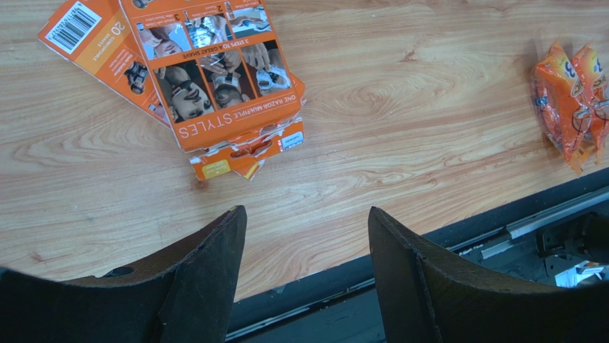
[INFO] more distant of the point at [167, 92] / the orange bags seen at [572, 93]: the orange bags seen at [572, 93]
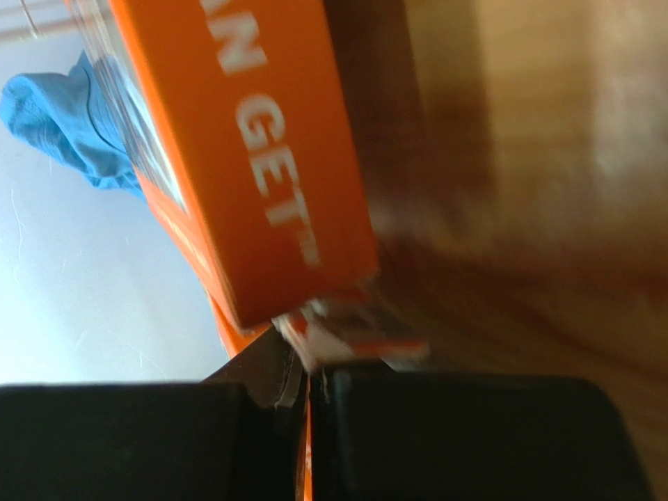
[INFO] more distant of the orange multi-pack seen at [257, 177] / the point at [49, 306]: the point at [49, 306]
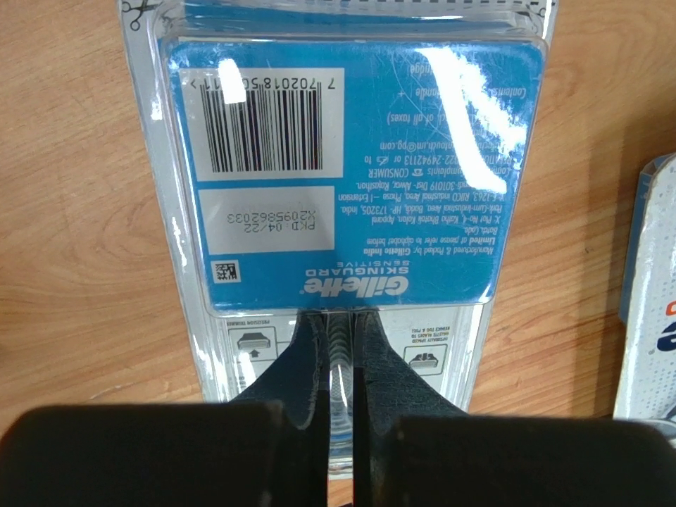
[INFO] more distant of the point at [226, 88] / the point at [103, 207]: the point at [103, 207]
